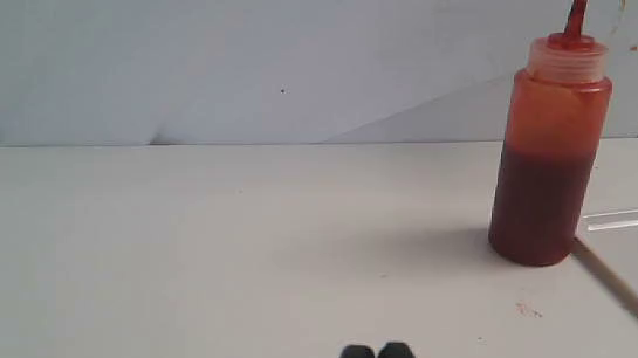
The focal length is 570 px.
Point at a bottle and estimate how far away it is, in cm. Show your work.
Pixel: (563, 88)
Endpoints: (508, 121), (597, 143)
Apparent span = √((597 - 508)² + (143 - 121)²) = 92 px
Actual span ≈ 6.4 cm
Distance = focal length × actual span / apparent span = 570 × 6.4 / 92 = 39.7 cm
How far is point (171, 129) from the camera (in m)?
0.642
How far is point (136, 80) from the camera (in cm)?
60.5
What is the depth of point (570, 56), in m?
0.374
